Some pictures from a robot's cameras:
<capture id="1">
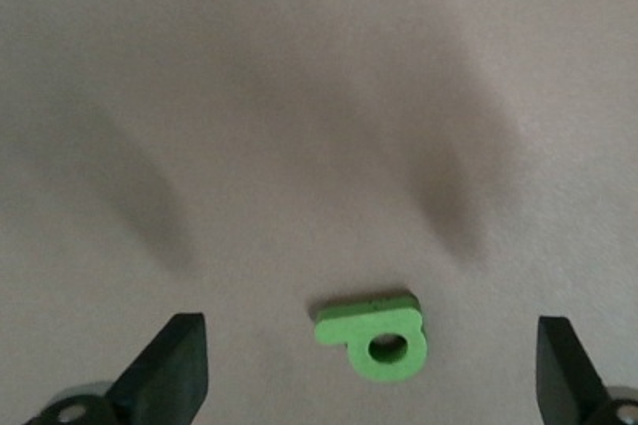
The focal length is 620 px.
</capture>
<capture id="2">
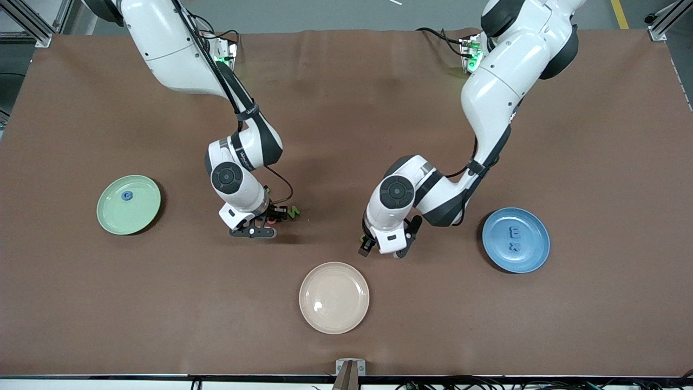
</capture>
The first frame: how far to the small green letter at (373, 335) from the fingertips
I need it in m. ~0.013 m.
